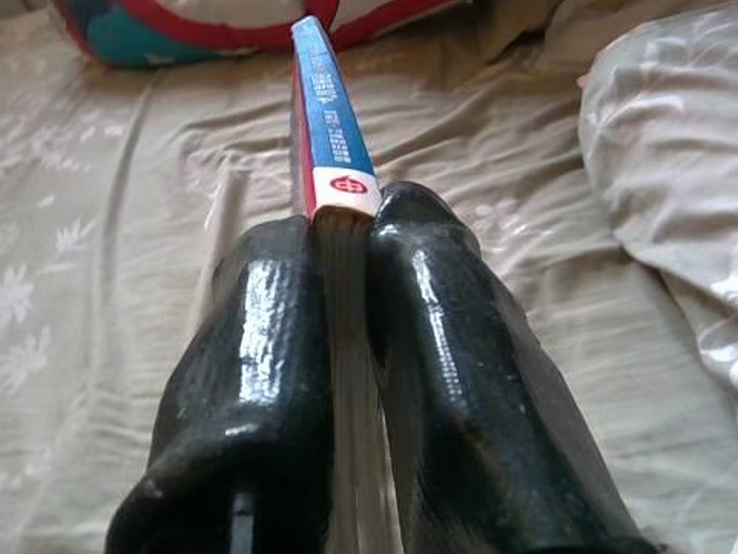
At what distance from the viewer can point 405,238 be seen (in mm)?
78

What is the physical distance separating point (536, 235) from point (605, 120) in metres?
0.116

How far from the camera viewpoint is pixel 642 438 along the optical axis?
0.400m

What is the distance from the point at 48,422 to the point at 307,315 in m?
0.531

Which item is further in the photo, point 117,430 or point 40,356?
point 40,356

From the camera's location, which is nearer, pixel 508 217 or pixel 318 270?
pixel 318 270

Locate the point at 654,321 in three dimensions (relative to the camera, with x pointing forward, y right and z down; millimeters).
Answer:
(458, 206, 32)

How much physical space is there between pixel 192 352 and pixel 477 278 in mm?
34

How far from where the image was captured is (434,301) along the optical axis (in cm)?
6.8

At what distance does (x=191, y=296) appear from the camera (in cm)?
58.1

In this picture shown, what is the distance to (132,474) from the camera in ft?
1.488

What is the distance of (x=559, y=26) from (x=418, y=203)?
2.343 feet

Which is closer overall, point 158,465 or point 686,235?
point 158,465

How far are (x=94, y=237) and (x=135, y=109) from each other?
27.7cm

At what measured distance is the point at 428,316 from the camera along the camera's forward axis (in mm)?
67

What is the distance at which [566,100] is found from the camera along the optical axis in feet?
2.168

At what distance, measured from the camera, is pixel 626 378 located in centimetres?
43.4

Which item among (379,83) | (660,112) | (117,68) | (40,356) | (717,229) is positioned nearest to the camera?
(717,229)

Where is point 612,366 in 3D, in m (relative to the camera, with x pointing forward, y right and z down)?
(0.443, 0.170, 0.062)

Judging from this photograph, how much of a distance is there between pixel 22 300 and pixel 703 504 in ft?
2.065

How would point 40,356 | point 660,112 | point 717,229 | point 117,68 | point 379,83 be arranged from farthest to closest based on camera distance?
point 117,68, point 379,83, point 40,356, point 660,112, point 717,229

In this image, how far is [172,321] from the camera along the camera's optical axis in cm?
56.3

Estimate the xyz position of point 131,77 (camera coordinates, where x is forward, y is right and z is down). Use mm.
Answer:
(946, -386, -322)
